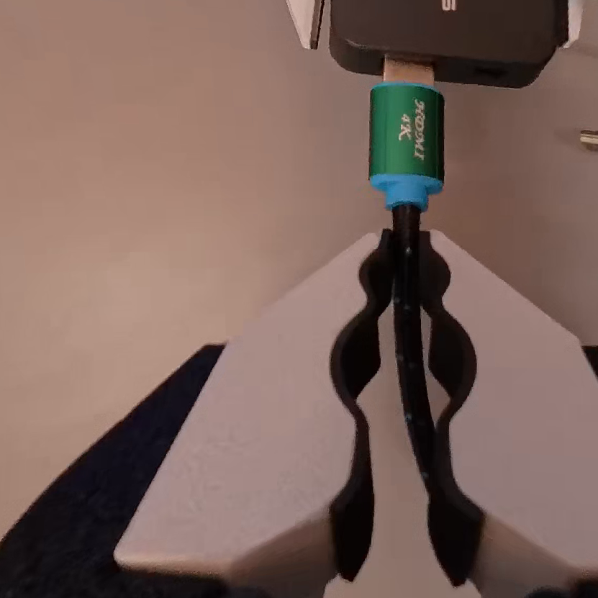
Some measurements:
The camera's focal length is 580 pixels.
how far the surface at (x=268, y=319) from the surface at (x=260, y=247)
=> approx. 19.3 centimeters
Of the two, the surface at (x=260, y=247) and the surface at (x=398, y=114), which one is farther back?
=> the surface at (x=260, y=247)
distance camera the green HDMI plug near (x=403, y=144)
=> approx. 14.0 centimeters
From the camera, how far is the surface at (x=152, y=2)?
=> approx. 28.7 centimeters
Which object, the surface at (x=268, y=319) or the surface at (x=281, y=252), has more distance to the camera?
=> the surface at (x=281, y=252)
